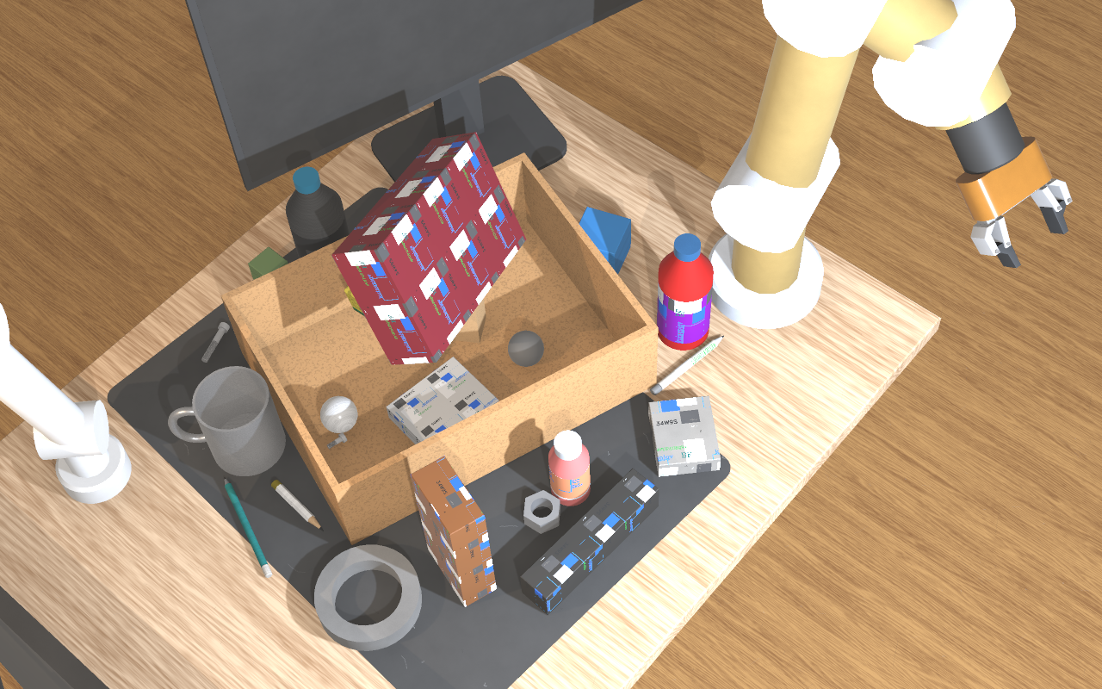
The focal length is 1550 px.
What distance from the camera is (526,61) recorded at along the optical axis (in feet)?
10.946

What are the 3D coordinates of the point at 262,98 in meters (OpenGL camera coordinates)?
(-0.327, 0.278, -1.760)

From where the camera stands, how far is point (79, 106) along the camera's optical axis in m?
3.317

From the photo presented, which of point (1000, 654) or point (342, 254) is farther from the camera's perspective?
point (1000, 654)

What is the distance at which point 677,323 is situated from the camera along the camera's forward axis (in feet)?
5.927

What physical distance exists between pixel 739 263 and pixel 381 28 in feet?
1.633

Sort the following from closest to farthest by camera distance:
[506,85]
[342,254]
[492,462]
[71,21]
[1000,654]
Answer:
[342,254] → [492,462] → [506,85] → [1000,654] → [71,21]

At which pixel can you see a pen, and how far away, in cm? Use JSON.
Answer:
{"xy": [248, 529], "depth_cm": 173.3}

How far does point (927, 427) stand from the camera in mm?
2799

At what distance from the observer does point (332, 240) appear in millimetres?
1839

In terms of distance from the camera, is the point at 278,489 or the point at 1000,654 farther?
the point at 1000,654

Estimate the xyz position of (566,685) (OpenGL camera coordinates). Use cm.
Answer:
(1.7, -35.6, -162.7)

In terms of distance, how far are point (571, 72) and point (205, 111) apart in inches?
30.74

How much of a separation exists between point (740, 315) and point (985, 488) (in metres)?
1.067

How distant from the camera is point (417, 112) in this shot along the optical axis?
207.9 centimetres

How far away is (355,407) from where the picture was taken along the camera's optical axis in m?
1.789

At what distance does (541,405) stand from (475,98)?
0.472 m

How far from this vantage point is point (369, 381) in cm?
184.2
